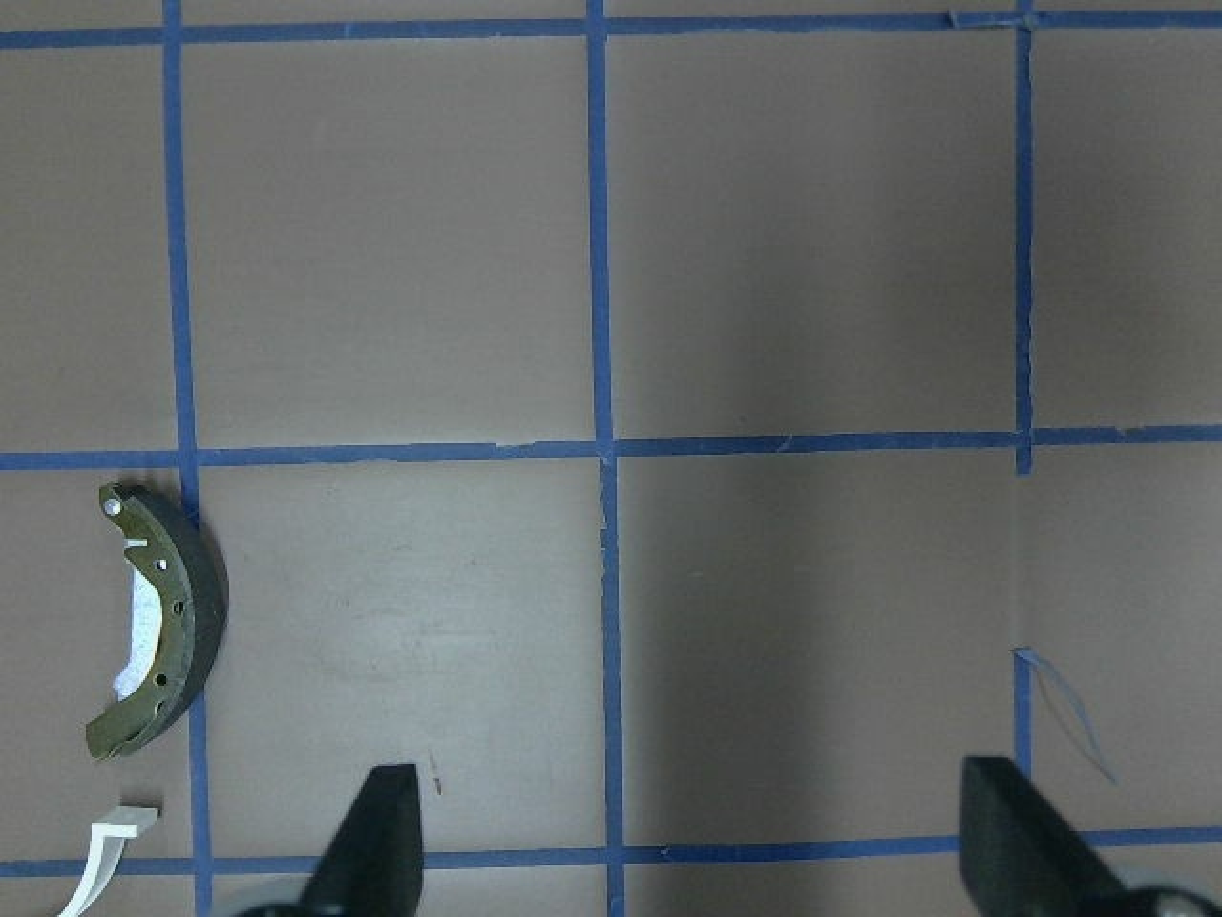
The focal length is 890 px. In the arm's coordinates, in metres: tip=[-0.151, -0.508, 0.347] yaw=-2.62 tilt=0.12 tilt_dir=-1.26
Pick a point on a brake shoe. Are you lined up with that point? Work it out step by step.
Brake shoe: at (161, 621)
Where the gripper would land: (628, 567)
Error right in the picture ≈ -0.264 m
Error up in the picture ≈ -0.022 m
Picture right, in the arm's axes = (cos(yaw), sin(yaw)) = (cos(-2.62), sin(-2.62)) = (-0.867, -0.498)
Picture up, in the arm's axes = (-sin(yaw), cos(yaw)) = (0.498, -0.867)
Move = error right × picture right + error up × picture up = -0.264 × (-0.867, -0.498) + (-0.022) × (0.498, -0.867) = (0.218, 0.151) m
Target = tip + move = (-0.151, -0.508) + (0.218, 0.151) = (0.067, -0.357) m
Distance to move = √(0.218² + 0.151²) = 0.265 m
Lined up (within 0.02 m)? 0.265 ≥ 0.02, so no
